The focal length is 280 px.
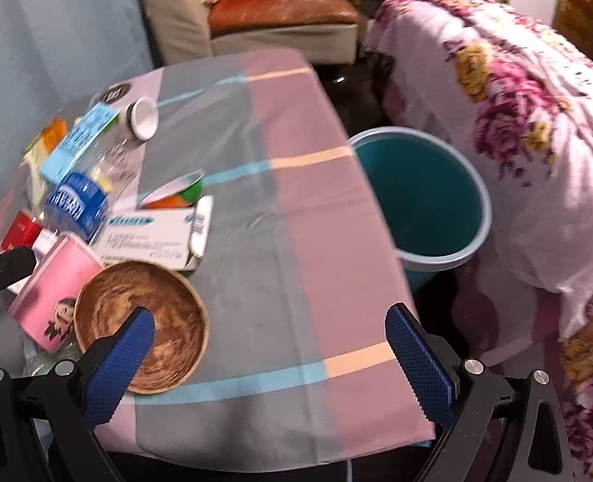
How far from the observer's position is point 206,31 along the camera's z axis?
35.55 inches

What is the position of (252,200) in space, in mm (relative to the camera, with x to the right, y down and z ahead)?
(-43, -40, 272)

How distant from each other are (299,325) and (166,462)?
0.161 meters

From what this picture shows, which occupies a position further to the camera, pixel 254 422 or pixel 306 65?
pixel 306 65

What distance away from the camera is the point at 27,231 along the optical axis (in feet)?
0.676

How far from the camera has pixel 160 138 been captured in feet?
1.086

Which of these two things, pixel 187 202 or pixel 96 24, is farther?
pixel 96 24

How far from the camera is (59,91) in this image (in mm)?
431

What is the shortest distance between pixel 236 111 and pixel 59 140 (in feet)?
0.837

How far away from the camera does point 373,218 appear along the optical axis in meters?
0.262

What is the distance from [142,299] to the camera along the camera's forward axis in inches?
8.04

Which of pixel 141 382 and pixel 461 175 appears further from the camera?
pixel 461 175

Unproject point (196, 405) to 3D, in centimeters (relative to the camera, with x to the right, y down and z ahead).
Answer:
(-7.3, 12.7, 17.9)

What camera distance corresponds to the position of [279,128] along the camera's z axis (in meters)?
0.328

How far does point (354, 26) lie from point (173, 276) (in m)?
1.268

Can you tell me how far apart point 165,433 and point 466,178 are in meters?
0.485

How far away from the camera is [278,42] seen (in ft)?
3.231

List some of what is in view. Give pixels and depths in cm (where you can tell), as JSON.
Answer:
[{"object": "brown bowl", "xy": [164, 314], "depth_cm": 20.8}, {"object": "floral cover", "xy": [540, 154]}, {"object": "teal bin", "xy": [426, 200], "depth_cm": 47.7}]
